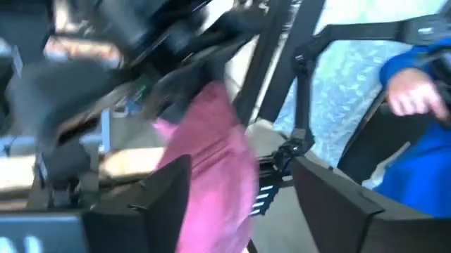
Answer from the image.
If I'm looking through this camera, how far away is the maroon towel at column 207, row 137, in mm? Digits only.
166

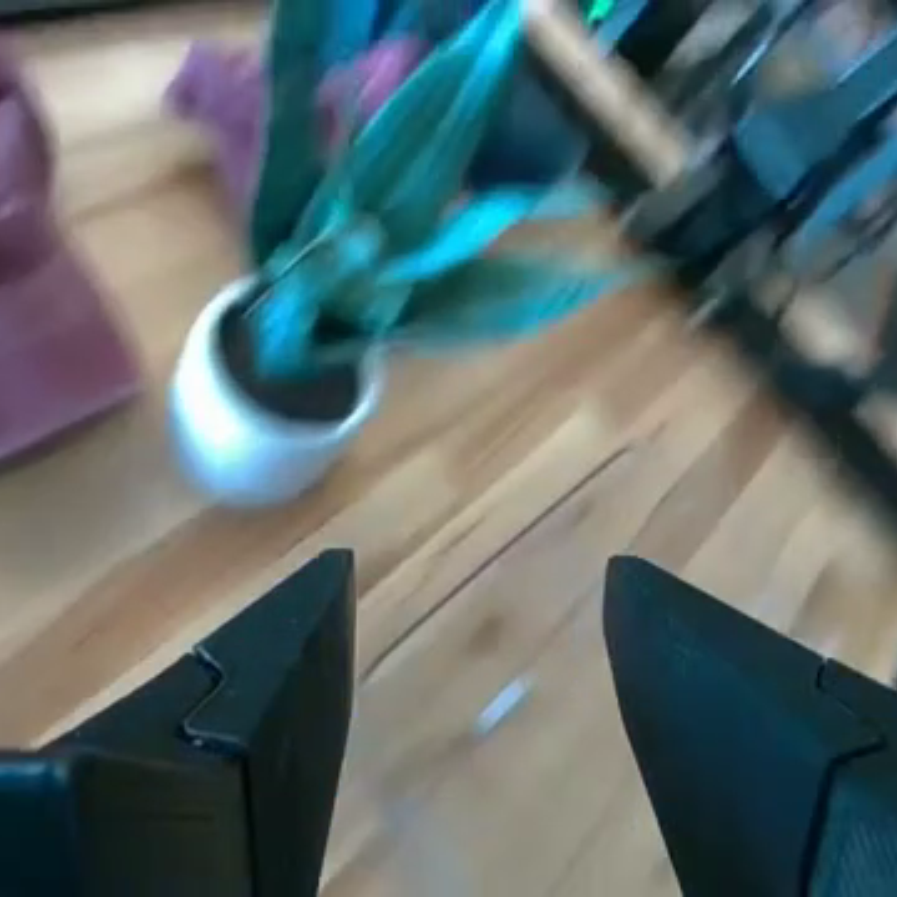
If I'm looking through this camera, how far away is the potted plant at column 377, row 277, in mm? Digits only.
316

